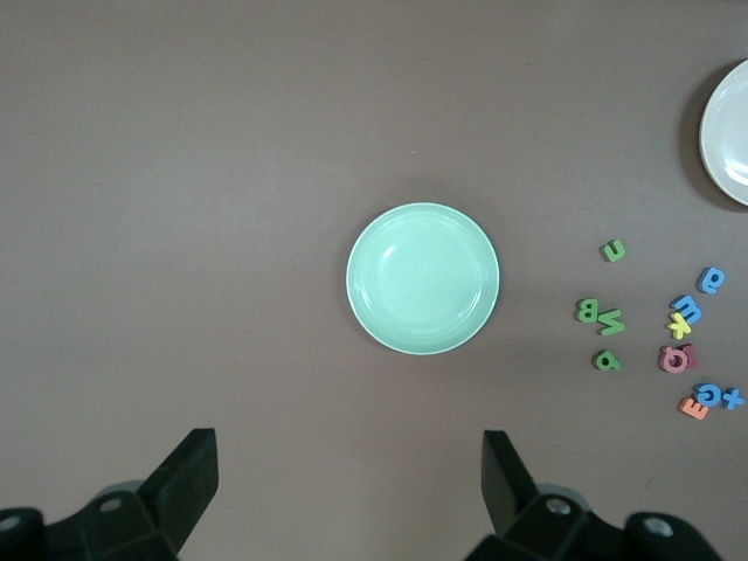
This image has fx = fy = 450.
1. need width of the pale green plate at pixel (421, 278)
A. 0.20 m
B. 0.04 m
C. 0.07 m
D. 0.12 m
A
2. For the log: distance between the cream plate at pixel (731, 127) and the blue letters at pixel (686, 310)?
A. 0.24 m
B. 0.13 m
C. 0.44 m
A
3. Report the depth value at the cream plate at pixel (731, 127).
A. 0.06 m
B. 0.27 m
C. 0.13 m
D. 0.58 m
D
